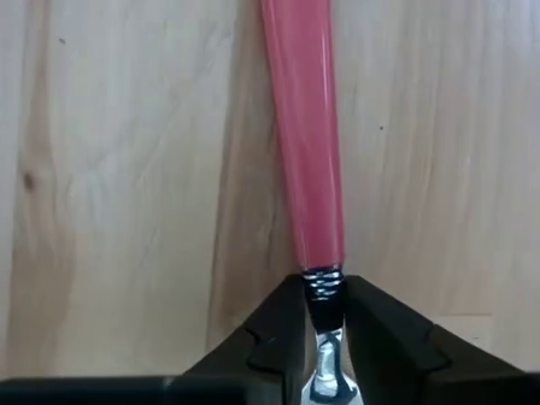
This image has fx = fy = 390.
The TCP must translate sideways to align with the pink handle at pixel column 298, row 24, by 0.7 centimetres to the left.
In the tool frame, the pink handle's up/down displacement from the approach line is 6.6 centimetres up.
